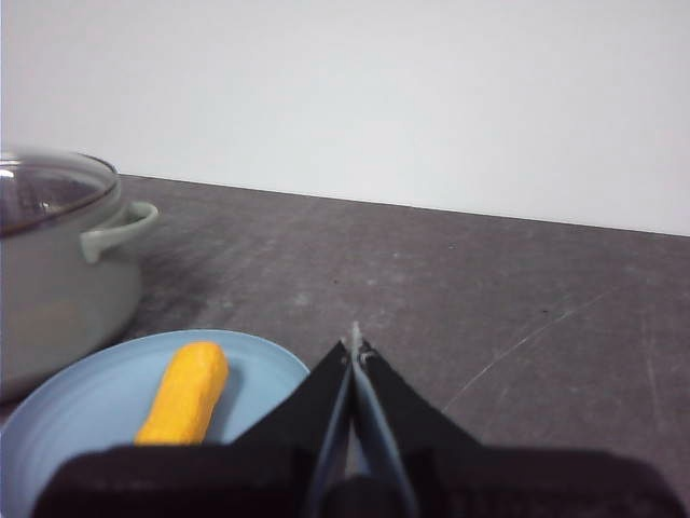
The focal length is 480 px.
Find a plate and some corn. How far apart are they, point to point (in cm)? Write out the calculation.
Plate: at (76, 410), depth ≈ 33.9 cm
Corn: at (185, 393), depth ≈ 31.8 cm
Difference in the image plane ≈ 8.5 cm
Depth difference = 33.9 - 31.8 = 2.1 cm
Straight-line distance = √(difference in the image plane² + depth difference²) = √(8.5² + 2.1²) = 8.8 cm
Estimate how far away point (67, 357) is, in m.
0.354
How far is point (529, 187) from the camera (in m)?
0.723
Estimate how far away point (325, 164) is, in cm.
77.8
